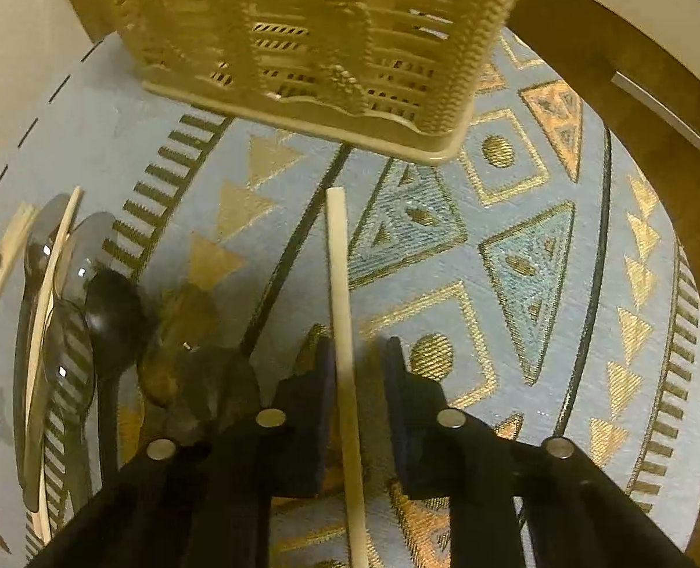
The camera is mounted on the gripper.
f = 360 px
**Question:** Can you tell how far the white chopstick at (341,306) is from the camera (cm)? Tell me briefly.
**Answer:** That's 13.6 cm.

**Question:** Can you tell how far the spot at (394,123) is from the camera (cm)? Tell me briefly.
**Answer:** That's 13.4 cm.

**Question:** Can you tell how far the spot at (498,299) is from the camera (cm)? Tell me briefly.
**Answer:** That's 13.7 cm.

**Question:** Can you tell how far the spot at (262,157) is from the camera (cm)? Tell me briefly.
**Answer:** That's 15.1 cm.

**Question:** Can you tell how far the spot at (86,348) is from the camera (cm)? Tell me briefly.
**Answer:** That's 13.0 cm.

